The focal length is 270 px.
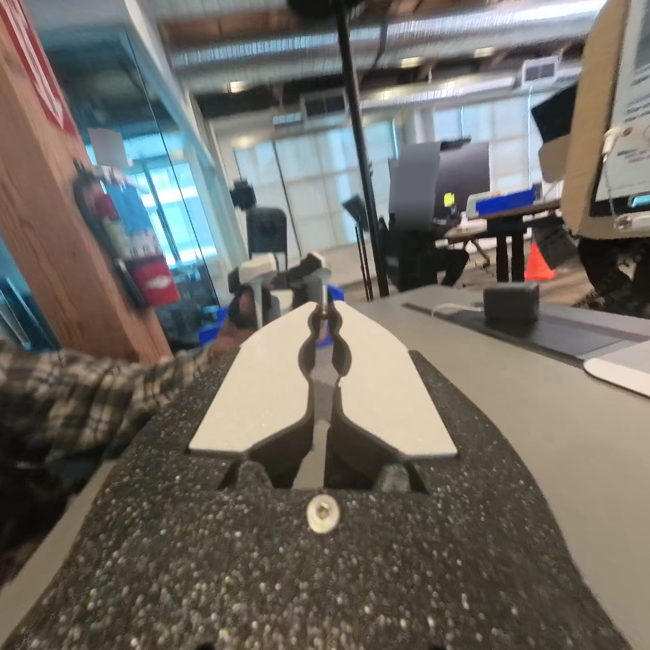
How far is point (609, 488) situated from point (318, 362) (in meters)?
0.374

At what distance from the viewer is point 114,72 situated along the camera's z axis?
9.199ft

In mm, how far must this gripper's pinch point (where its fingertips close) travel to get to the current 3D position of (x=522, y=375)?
308

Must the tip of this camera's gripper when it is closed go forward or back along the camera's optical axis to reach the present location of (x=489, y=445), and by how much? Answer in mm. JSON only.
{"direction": "back", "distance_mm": 78}

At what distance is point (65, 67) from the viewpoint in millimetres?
2593

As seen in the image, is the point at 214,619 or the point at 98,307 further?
the point at 98,307

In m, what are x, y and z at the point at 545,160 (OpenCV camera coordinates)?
(1.338, -0.996, 1.652)

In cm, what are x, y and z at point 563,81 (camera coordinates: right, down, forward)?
(426.4, -434.9, 487.6)

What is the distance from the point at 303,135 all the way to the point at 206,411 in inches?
224.85

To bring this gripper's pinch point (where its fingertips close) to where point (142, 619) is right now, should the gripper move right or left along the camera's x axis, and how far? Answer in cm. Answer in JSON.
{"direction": "left", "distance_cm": 2.5}

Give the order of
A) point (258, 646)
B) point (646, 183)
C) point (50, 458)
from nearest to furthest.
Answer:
point (258, 646) → point (646, 183) → point (50, 458)

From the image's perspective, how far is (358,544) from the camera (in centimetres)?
4.5

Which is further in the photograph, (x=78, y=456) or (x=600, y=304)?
(x=600, y=304)

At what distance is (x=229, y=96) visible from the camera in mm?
3744

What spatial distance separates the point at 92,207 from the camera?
0.671m

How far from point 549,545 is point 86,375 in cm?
44.6

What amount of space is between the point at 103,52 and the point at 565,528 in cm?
425.7

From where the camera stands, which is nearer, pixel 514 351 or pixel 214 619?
pixel 214 619

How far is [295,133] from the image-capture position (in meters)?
4.683

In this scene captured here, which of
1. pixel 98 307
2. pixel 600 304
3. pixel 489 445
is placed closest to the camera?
pixel 489 445

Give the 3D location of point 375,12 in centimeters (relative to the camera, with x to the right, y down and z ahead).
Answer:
(54.8, -338.3, 295.4)

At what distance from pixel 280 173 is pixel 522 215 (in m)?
4.108

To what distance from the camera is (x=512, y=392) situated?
30.4cm

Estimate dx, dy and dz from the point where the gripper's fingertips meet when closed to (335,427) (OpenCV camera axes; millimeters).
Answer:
(3, 37, -68)

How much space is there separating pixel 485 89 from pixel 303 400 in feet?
20.853

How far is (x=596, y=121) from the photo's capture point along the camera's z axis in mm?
280

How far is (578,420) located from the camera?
247mm
